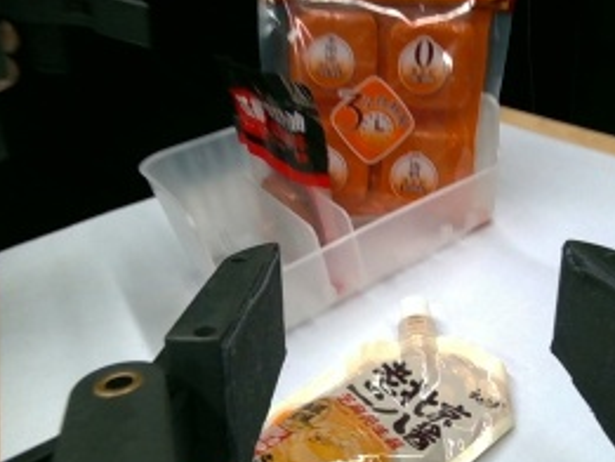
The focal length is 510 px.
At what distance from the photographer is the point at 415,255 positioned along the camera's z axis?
356 mm

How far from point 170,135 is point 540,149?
0.96 metres

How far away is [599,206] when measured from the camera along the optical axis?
0.38 metres

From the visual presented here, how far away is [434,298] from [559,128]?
31.6 centimetres

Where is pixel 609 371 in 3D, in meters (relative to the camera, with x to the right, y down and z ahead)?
(0.048, 0.023, 0.076)

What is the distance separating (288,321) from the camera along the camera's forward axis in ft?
1.06

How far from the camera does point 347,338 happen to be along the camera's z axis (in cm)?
31.1

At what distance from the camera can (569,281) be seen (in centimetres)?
8.8

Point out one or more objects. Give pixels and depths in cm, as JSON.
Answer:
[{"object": "pouch", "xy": [385, 425], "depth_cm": 23.8}]

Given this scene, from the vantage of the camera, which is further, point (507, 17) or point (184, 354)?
point (507, 17)

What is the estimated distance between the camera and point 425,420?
9.42 inches

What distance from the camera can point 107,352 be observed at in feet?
1.15

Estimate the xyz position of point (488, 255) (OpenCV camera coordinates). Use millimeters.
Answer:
(129, 18, 351)

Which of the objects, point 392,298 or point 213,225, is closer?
point 392,298

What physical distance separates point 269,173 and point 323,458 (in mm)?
199

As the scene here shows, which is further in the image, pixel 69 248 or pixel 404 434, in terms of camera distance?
pixel 69 248

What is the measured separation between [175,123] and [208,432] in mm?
1244

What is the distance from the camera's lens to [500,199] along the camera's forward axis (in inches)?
16.29
